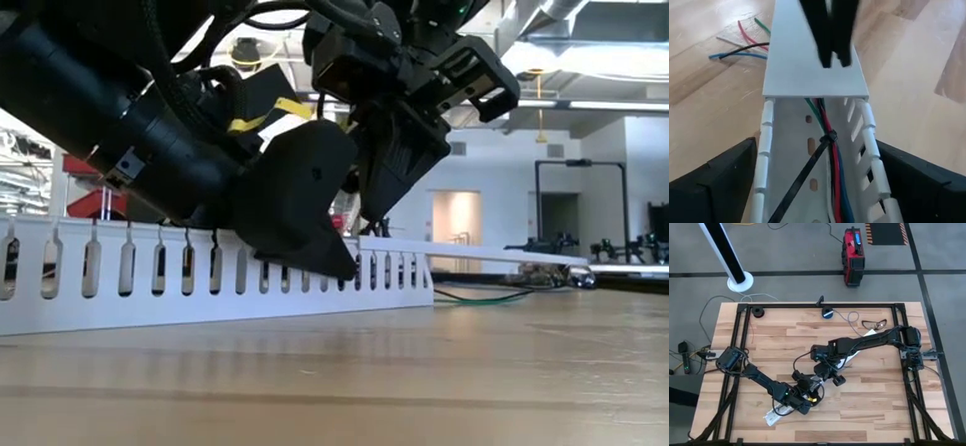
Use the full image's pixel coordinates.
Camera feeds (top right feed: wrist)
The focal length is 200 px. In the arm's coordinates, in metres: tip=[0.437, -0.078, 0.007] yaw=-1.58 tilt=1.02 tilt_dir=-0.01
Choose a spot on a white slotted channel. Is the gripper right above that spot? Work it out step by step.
White slotted channel: at (791, 155)
Spot straight below the gripper: (811, 159)
Error right in the picture ≈ -0.012 m
Error up in the picture ≈ 0.003 m
Picture right, in the arm's axes = (cos(yaw), sin(yaw)) = (cos(-1.58), sin(-1.58)) = (-0.009, -1.000)
Picture up, in the arm's axes = (-sin(yaw), cos(yaw)) = (1.000, -0.009)
Move = error right × picture right + error up × picture up = -0.012 × (-0.009, -1.000) + 0.003 × (1.000, -0.009) = (0.003, 0.012) m
Goal = tip + move = (0.437, -0.078) + (0.003, 0.012) = (0.440, -0.066) m
Distance to move = √(0.003² + 0.012²) = 0.012 m
Lined up (within 0.02 m)? 0.012 < 0.02, so yes
